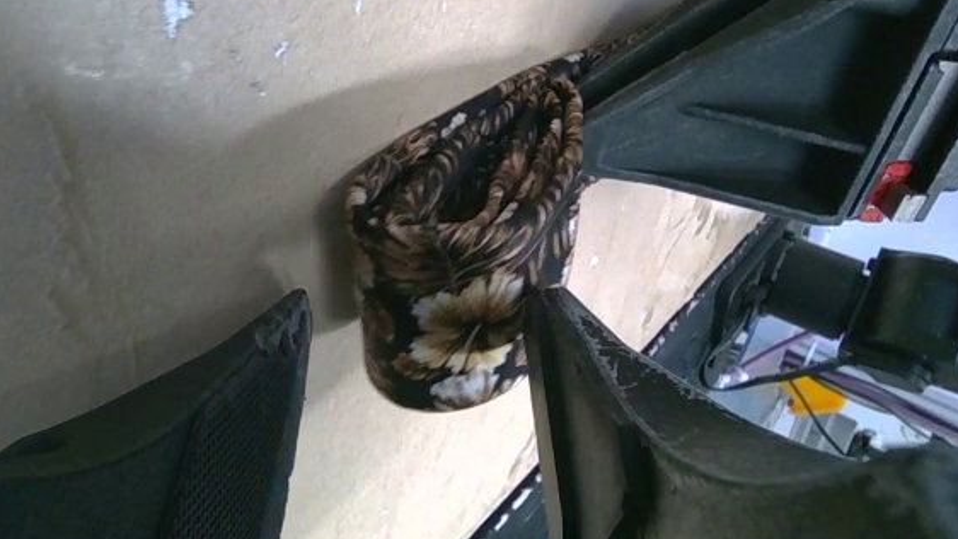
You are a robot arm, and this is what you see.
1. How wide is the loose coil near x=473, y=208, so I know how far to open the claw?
Around 2.0 inches
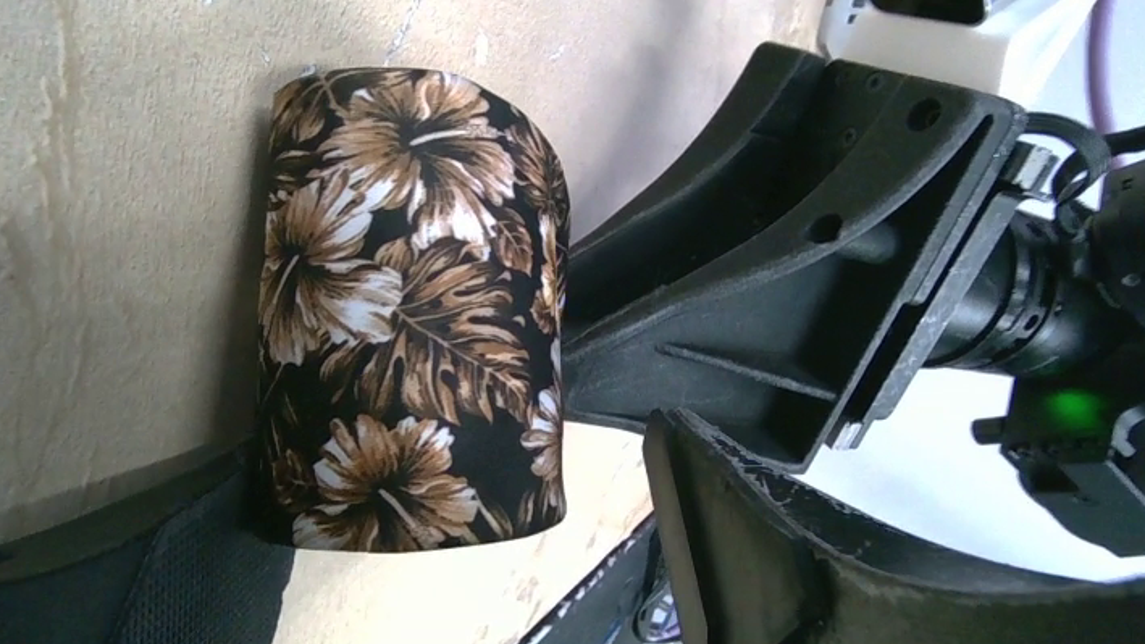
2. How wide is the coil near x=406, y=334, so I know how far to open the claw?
Around 2.0 inches
